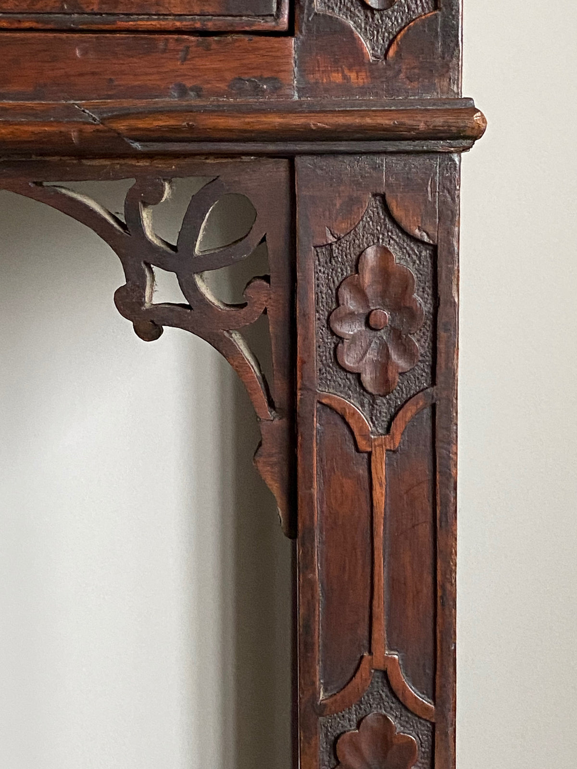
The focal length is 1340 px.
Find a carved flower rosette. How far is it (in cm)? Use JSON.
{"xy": [379, 321], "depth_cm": 48.2}
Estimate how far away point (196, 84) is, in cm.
46.2
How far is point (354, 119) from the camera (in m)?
0.458
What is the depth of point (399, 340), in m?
0.484
